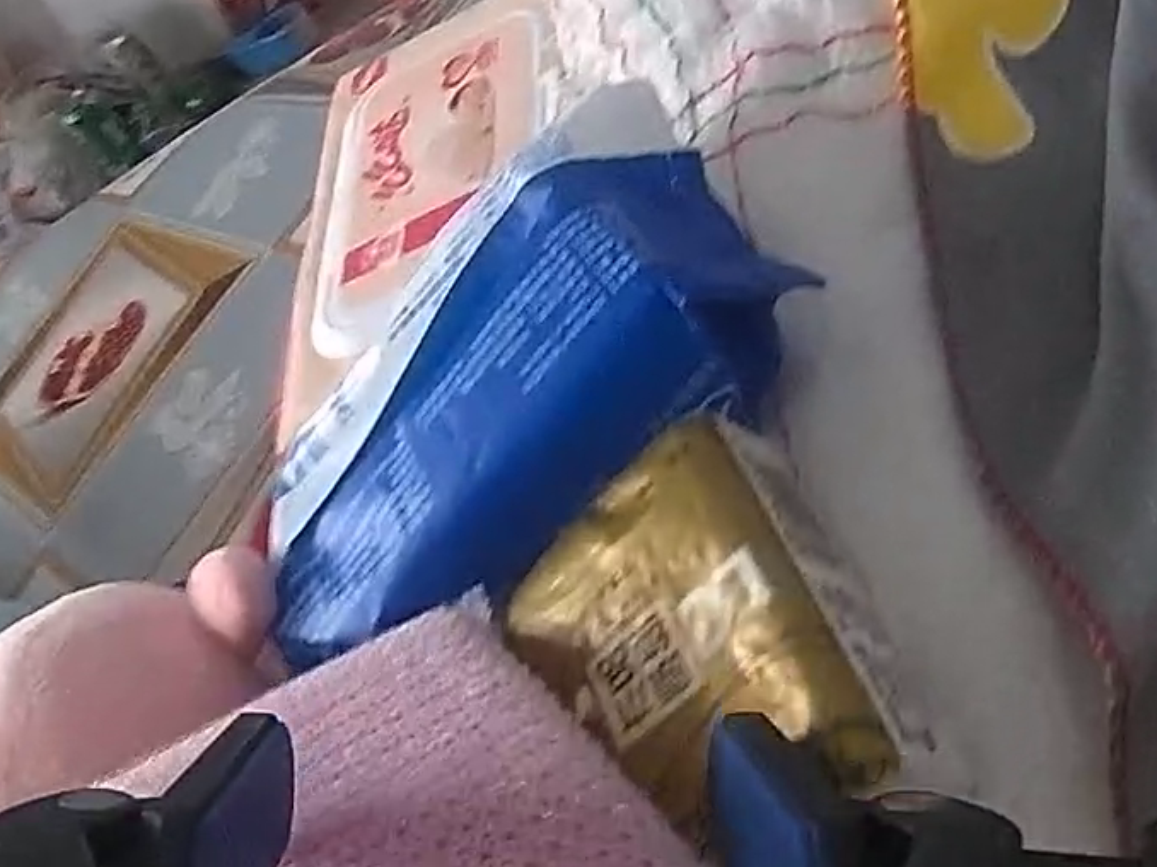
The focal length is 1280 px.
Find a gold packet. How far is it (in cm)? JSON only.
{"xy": [690, 599], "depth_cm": 18.9}
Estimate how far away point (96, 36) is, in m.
1.932
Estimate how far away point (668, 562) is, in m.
0.195
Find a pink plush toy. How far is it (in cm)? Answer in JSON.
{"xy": [111, 669], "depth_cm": 24.7}
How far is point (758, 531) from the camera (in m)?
0.188
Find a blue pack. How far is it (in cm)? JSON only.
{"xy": [594, 299], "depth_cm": 21.1}
